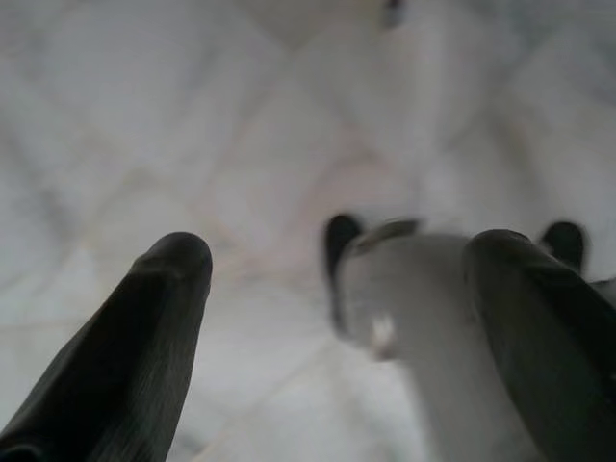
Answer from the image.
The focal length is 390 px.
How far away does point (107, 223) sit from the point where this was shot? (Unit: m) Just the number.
0.602
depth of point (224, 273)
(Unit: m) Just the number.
0.601
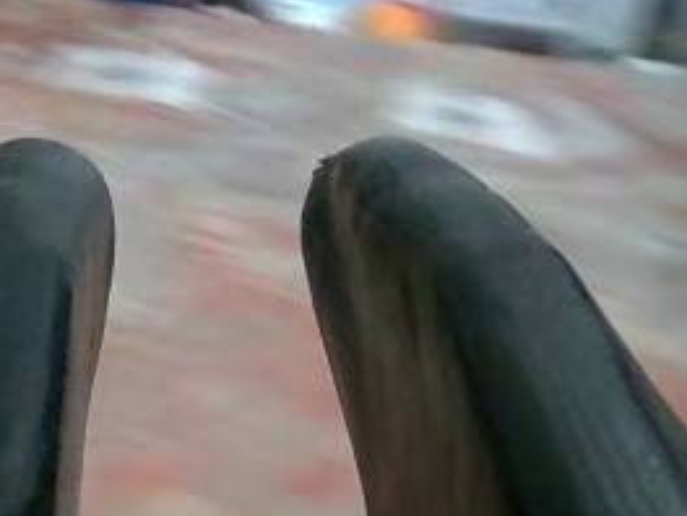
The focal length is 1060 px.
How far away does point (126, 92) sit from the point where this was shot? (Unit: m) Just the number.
0.671
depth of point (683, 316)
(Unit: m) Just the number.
0.459
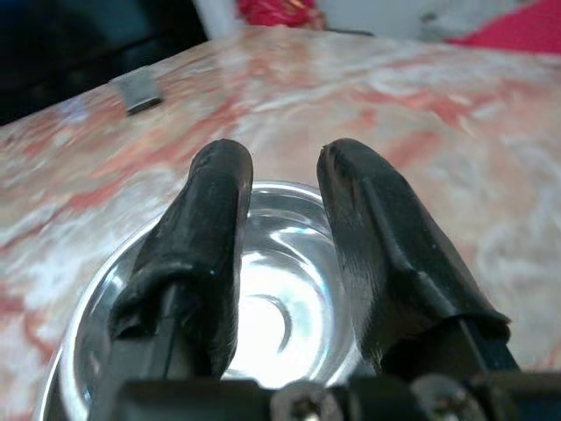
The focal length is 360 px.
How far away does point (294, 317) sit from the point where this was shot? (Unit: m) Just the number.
0.187
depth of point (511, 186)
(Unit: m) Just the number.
0.243
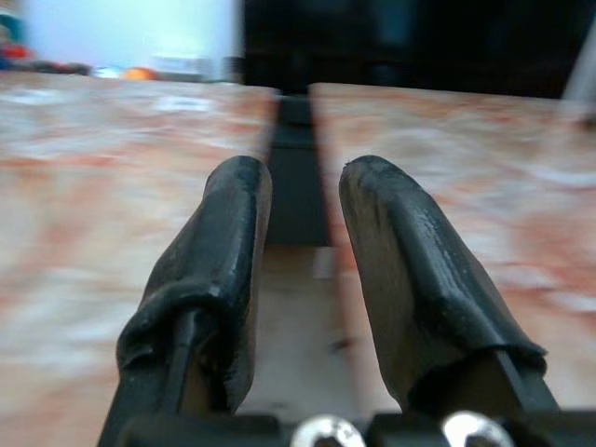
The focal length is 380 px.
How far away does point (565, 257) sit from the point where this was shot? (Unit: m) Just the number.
0.305
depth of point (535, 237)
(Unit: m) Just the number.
0.328
